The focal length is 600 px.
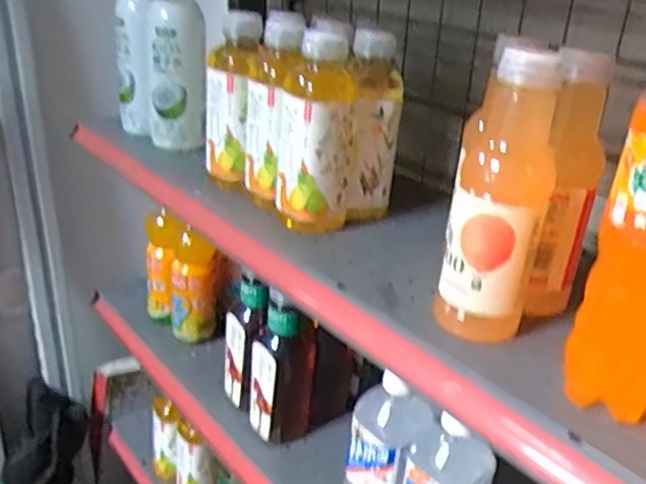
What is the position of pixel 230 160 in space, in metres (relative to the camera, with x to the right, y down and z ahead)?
(-0.098, -0.087, 0.642)

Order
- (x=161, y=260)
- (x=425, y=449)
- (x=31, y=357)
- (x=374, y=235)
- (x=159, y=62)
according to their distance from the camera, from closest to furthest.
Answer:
(x=425, y=449) < (x=374, y=235) < (x=159, y=62) < (x=161, y=260) < (x=31, y=357)

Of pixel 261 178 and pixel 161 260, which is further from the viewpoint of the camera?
pixel 161 260

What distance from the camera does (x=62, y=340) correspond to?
117.4cm

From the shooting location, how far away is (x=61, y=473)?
1.22 meters

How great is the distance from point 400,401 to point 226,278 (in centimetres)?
41.6

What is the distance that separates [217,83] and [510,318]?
1.216ft

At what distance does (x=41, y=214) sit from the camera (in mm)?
1025

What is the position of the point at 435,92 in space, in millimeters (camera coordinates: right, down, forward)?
(138, -184, 731)

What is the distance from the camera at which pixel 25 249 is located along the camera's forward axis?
1.05 metres

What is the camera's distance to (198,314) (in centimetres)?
84.7

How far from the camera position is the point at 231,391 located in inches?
29.79

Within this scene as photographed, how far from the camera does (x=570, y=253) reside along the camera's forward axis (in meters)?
0.45

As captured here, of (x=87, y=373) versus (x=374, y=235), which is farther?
(x=87, y=373)

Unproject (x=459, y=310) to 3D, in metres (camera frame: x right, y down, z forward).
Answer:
(0.102, 0.051, 0.446)

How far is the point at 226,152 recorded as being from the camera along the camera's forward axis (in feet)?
2.10

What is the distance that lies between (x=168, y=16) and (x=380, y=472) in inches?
21.26

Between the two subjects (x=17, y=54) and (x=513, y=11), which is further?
(x=17, y=54)

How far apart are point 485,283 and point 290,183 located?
225 mm

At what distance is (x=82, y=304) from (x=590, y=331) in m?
1.03

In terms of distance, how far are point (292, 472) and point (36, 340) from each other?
0.66m

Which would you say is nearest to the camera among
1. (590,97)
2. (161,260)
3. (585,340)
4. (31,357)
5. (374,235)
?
(585,340)

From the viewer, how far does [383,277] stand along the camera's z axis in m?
0.51
